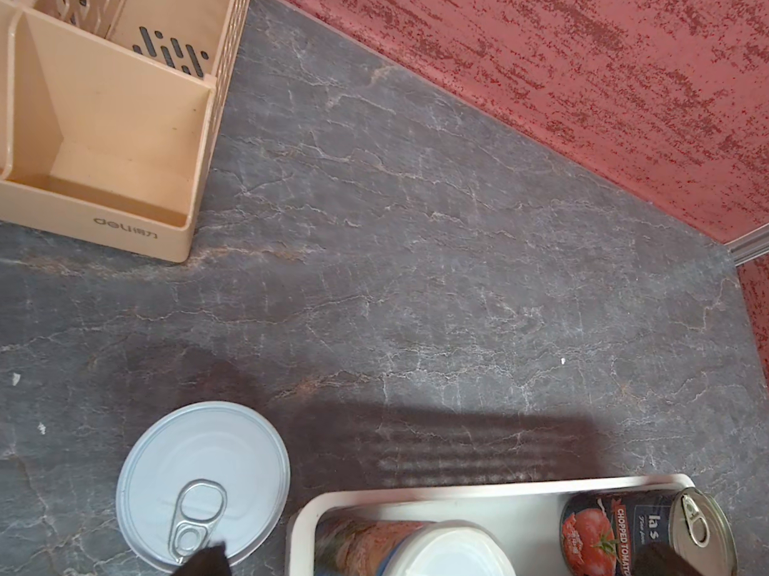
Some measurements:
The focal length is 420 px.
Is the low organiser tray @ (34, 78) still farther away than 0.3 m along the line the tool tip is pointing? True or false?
false
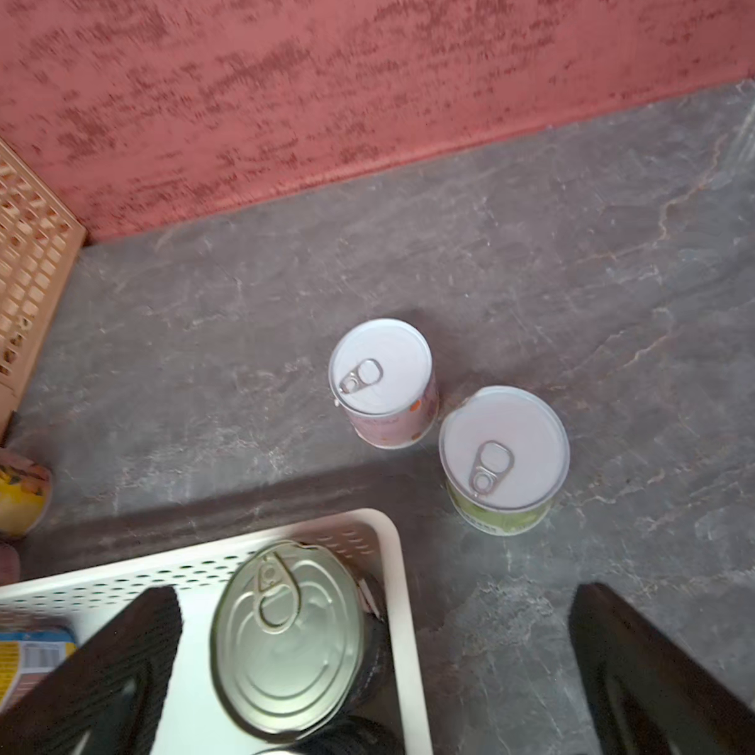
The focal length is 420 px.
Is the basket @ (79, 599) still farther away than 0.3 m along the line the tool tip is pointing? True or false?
false
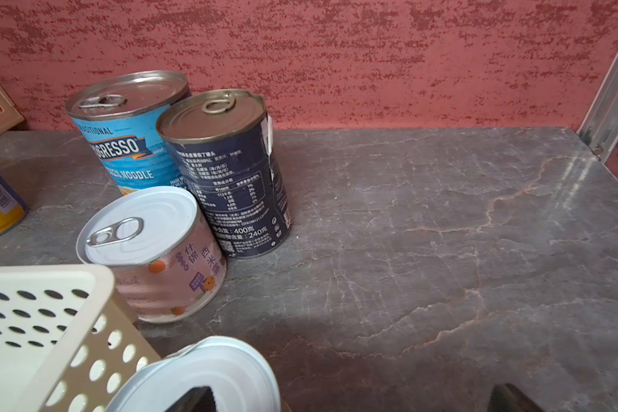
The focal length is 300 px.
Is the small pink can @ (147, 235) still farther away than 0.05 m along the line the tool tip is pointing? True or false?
true
